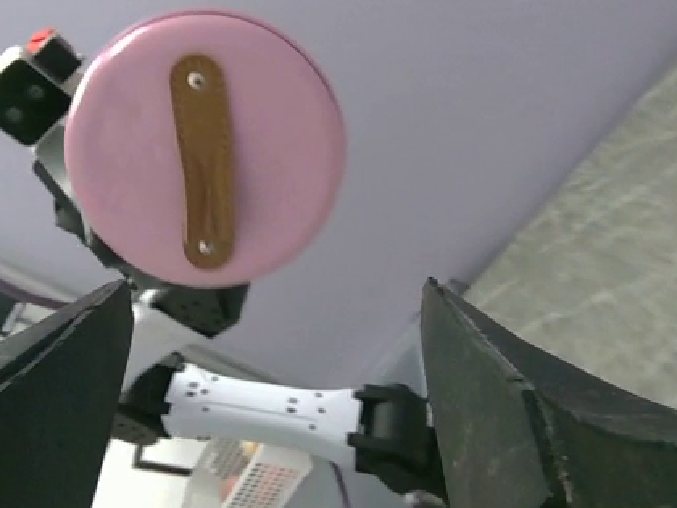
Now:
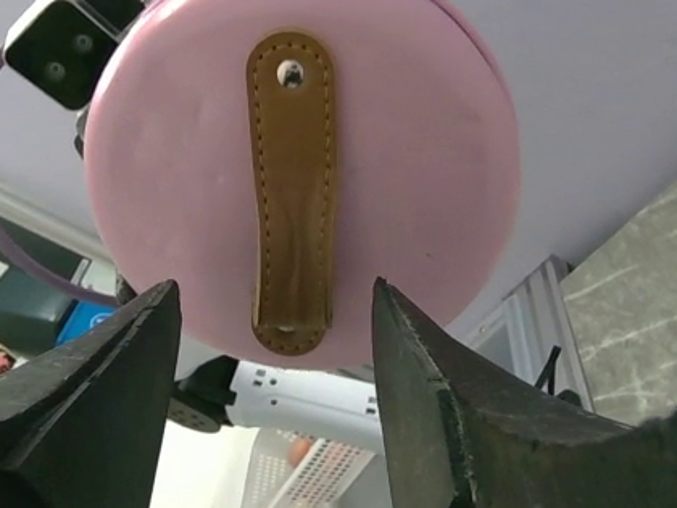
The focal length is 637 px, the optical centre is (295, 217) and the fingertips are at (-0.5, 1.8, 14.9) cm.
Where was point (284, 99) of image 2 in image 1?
[193, 96]
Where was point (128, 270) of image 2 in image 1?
[96, 224]
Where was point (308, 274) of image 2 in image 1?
[217, 211]
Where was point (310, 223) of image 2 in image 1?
[216, 176]
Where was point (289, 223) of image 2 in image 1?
[202, 175]
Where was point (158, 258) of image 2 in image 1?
[116, 213]
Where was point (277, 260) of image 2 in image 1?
[195, 200]
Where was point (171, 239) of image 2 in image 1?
[124, 198]
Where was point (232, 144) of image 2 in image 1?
[163, 128]
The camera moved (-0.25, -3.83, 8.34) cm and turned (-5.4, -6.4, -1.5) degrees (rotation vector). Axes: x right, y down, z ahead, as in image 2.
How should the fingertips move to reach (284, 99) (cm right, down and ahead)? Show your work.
Same point in image 1: (193, 96)
Lens distortion: small
With the camera's turn undone = (193, 96) rotated by (5.4, 6.4, 1.5) degrees = (268, 32)
Disparity in y = 32 - 99 = -67 px
Pixels from centre = 32 - 217 = -185 px
Depth = (focal length · move down - pixels from centre · move ahead) / disparity = (637 · (-3.83) - (-185) · 8.34) / (-67) = (-2439.71 - (-1542.9)) / (-67) = -896.81 / (-67) = 13.4 cm
Right of the camera = (x - centre x) · depth / focal length = (284 - 295) · 13.4 / 637 = -0.2 cm
Down from the camera = (y - centre y) · depth / focal length = (99 - 217) · 13.4 / 637 = -2.5 cm
Offset = (right, down, depth) - fingertips = (-0.2, -2.5, 13.4) - (-0.5, 1.8, 14.9) = (0.3, -4.3, -1.5) cm
Between the fingers? no
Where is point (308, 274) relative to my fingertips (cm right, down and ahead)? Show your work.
Same point in image 1: (217, 211)
Lens distortion: small
With the camera's turn undone = (217, 211) rotated by (5.4, 6.4, 1.5) degrees = (289, 150)
Disparity in y = 150 - 274 = -124 px
Pixels from centre = 150 - 217 = -67 px
Depth = (focal length · move down - pixels from centre · move ahead) / disparity = (637 · (-3.83) - (-67) · 8.34) / (-124) = (-2439.71 - (-558.78)) / (-124) = -1880.93 / (-124) = 15.2 cm
Right of the camera = (x - centre x) · depth / focal length = (308 - 295) · 15.2 / 637 = 0.3 cm
Down from the camera = (y - centre y) · depth / focal length = (274 - 217) · 15.2 / 637 = 1.4 cm
Offset = (right, down, depth) - fingertips = (0.3, 1.4, 15.2) - (-0.5, 1.8, 14.9) = (0.8, -0.4, 0.3) cm
Between the fingers? maybe
